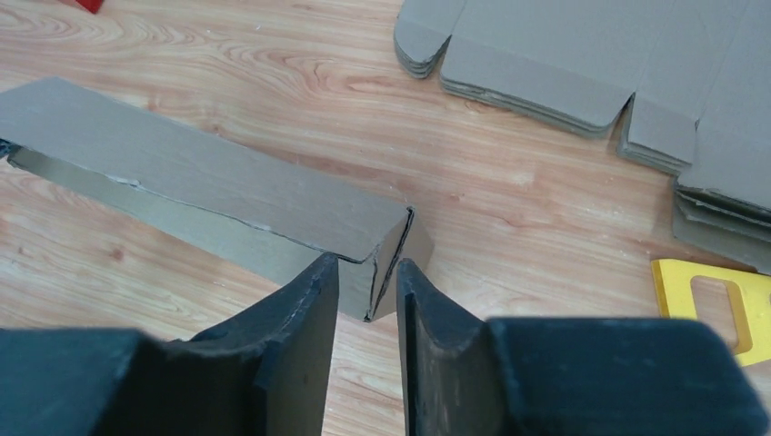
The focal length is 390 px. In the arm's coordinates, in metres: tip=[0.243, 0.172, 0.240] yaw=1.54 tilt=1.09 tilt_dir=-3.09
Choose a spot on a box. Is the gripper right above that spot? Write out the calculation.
Box: at (182, 167)
Where the gripper would land: (375, 267)
Gap right in the image: about -0.102 m
Gap up in the image: about 0.053 m
Image right, in the arm's axes = (cos(yaw), sin(yaw)) = (cos(1.54), sin(1.54)) = (0.031, 1.000)
Image up, in the arm's axes = (-sin(yaw), cos(yaw)) = (-1.000, 0.031)
Move = gap right * image right + gap up * image up = -0.102 * (0.031, 1.000) + 0.053 * (-1.000, 0.031) = (-0.056, -0.100) m
Target = tip + move = (0.243, 0.172) + (-0.056, -0.100) = (0.187, 0.072) m
Length of the move = sqrt((-0.056)^2 + (-0.100)^2) = 0.115 m
Lined up (within 0.02 m)? 0.115 >= 0.02, so no
